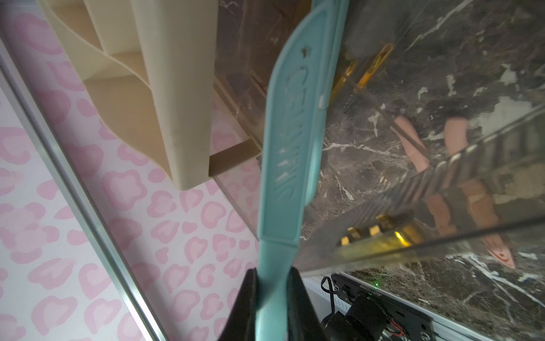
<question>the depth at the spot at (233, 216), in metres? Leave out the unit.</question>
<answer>0.579</answer>
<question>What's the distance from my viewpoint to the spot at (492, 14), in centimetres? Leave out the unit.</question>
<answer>16.3</answer>
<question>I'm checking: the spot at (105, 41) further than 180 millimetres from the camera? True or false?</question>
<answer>False</answer>
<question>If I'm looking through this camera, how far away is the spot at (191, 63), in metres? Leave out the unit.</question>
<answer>0.092</answer>
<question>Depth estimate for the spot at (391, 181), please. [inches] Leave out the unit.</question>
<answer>11.1</answer>
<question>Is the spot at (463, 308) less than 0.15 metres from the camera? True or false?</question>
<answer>False</answer>
